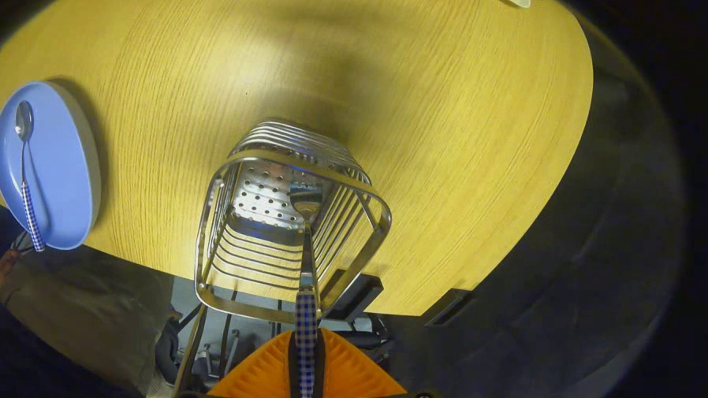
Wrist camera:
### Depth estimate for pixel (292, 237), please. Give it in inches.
8.0 in.

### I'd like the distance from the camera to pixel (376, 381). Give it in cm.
7.7 cm.

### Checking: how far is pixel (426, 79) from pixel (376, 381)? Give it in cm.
21.2 cm.

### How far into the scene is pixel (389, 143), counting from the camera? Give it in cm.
19.3 cm.

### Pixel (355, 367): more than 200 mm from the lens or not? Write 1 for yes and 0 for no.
0

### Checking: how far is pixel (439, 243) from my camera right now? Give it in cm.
25.8 cm.

